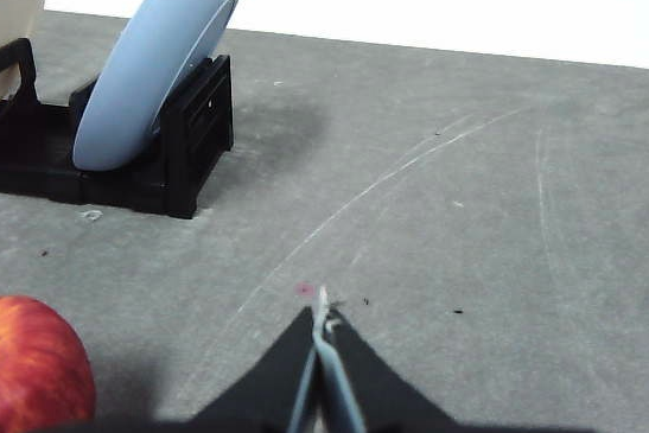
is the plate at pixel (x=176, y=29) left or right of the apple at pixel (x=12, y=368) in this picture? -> right
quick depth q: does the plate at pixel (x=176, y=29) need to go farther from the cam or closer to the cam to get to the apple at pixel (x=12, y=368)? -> closer
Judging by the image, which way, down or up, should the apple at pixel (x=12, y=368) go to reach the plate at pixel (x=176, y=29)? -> up
